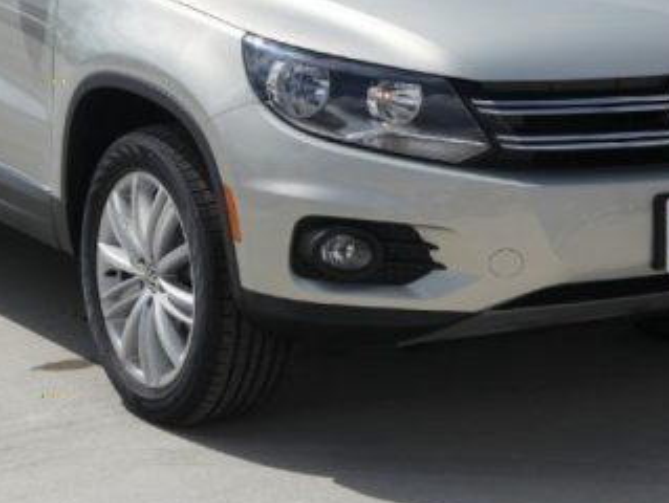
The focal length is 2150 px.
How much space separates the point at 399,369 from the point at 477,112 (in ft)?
4.67

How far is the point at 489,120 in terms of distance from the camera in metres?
4.91

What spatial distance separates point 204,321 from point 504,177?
84cm

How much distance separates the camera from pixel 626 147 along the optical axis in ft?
16.4

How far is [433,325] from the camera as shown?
497 centimetres

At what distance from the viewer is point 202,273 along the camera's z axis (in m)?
5.18

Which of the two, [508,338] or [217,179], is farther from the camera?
[508,338]

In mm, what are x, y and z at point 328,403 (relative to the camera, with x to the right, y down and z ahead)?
(-17, 410, 5823)

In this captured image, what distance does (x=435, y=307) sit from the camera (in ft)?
16.2

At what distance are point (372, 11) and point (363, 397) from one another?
127cm

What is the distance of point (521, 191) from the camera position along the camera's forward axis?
486 centimetres

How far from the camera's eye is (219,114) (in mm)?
5069

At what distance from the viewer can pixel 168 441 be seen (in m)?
5.45

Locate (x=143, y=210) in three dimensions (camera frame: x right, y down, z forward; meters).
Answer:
(-0.49, -0.10, 5.45)

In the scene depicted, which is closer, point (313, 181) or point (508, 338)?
point (313, 181)

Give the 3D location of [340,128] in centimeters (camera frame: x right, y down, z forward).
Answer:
(1, -28, 493)

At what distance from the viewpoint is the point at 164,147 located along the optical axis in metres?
5.31

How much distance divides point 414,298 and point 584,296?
40cm

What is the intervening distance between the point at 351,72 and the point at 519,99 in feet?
1.28

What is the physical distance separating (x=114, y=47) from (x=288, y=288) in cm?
91
